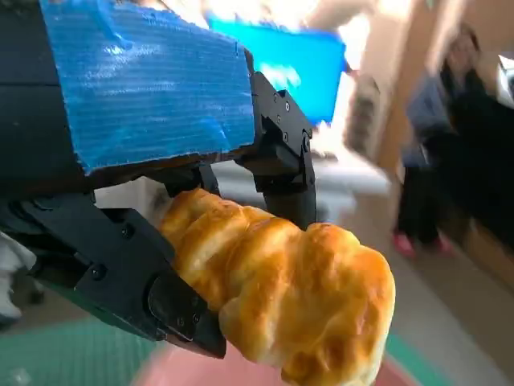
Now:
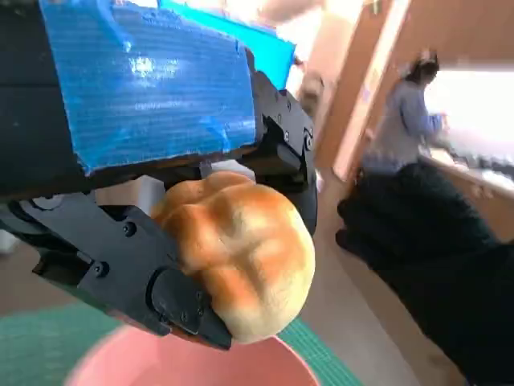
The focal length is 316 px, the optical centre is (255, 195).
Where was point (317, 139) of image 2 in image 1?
[375, 146]
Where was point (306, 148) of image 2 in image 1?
on the gripper
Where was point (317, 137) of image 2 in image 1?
[375, 144]
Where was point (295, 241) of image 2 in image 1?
moved
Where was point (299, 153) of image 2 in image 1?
on the gripper
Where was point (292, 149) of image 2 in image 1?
on the gripper
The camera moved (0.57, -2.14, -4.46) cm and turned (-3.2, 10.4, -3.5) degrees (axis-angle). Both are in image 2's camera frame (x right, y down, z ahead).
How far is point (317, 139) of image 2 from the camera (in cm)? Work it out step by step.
Same point in image 1: (375, 146)
Lens distortion: small
With the camera's turn undone = (375, 146) rotated by (3.2, -10.4, 3.5) degrees = (317, 136)
Disparity in y = 136 - 139 = -3 px, too small to triangulate
Estimated depth: about 440.4 cm
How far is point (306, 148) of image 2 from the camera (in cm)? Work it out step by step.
Same point in image 1: it moves with the camera, so can't triangulate
Estimated depth: about 13.4 cm
